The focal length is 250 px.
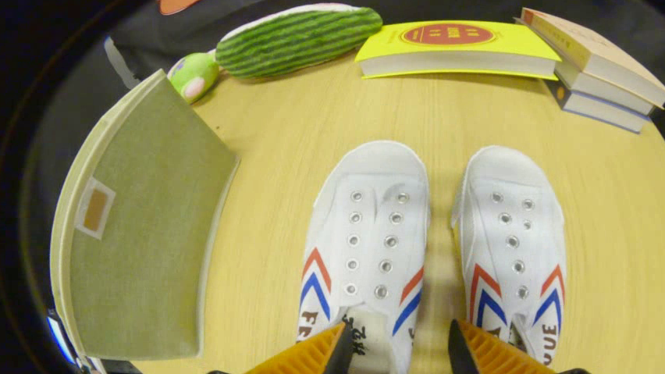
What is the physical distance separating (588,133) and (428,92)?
0.242 metres

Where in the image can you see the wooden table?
[619,240]

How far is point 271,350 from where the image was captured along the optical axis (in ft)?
0.554

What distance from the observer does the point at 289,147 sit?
29.1 cm

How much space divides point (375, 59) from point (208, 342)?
44.6 centimetres

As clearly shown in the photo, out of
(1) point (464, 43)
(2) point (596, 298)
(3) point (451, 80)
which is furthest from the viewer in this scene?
(3) point (451, 80)

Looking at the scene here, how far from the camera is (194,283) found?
0.218m

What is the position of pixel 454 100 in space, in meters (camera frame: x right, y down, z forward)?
(0.147, -0.137, 0.282)

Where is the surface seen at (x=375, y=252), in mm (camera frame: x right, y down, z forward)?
(28, 49, 157)

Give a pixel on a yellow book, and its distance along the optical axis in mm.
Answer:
[456, 48], 258 mm

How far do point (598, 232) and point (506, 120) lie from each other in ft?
0.610

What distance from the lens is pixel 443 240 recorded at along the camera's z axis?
0.595 feet

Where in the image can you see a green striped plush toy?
(295,38)

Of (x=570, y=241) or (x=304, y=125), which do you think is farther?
(x=304, y=125)

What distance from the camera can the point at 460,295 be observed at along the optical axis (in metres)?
0.152

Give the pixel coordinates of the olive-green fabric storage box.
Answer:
(143, 232)

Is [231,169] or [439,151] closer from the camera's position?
[439,151]

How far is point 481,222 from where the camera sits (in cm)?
14.8

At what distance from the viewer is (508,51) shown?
225 millimetres

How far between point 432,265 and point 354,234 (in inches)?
2.66

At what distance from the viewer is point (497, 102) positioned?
0.266 meters
